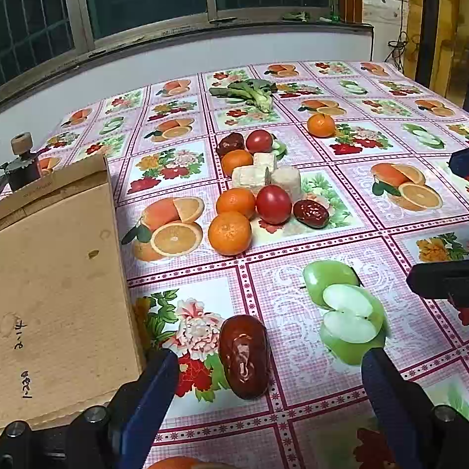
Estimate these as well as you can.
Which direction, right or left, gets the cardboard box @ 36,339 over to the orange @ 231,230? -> right
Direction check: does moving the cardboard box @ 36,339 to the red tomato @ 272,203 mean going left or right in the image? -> right
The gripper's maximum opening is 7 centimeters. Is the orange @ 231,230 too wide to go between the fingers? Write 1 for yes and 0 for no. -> 0
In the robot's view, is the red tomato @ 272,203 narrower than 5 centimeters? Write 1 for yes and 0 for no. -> 1
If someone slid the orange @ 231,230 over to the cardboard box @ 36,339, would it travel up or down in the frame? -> down
